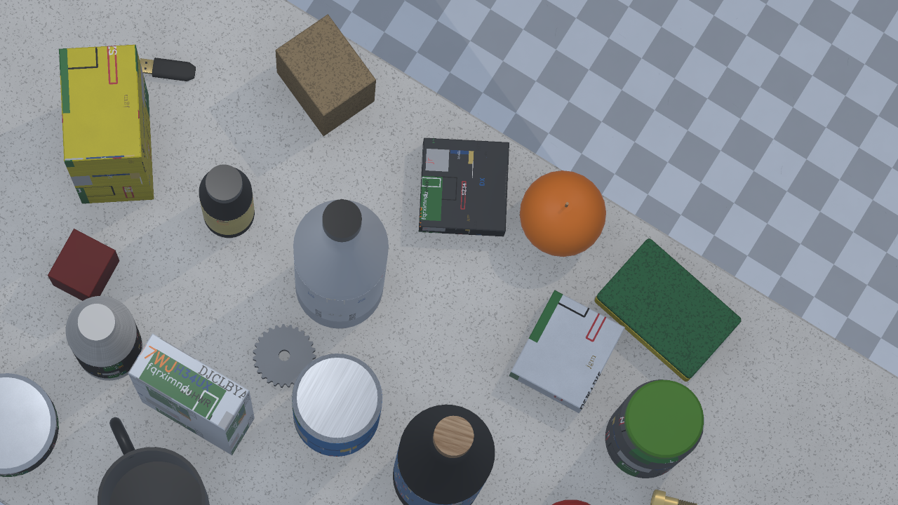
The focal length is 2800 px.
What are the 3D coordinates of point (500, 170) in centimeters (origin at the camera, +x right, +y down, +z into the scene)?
(4.4, -7.0, 240.9)

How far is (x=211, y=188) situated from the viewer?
2.29m

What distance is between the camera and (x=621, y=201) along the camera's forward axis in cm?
338.9

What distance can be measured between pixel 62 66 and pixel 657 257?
53.5 centimetres

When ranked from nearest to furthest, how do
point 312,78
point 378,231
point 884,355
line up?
point 378,231, point 312,78, point 884,355

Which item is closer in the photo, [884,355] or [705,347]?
[705,347]

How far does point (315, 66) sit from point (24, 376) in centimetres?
36.3

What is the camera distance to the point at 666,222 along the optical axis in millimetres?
3386

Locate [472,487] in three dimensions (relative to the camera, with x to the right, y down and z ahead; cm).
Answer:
(1.8, 18.4, 219.1)

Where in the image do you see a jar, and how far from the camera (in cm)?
(654,428), 225.3 cm

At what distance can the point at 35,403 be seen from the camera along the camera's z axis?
2346mm

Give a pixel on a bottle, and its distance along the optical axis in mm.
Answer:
(226, 201), 2295 mm

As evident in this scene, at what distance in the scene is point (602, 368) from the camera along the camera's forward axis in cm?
238.0

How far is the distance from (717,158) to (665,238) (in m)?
0.99

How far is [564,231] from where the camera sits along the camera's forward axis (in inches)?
93.09

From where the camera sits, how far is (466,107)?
340.1 cm

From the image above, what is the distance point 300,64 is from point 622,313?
34.7cm

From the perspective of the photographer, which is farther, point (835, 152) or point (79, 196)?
point (835, 152)

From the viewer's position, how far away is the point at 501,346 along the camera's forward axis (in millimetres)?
2408
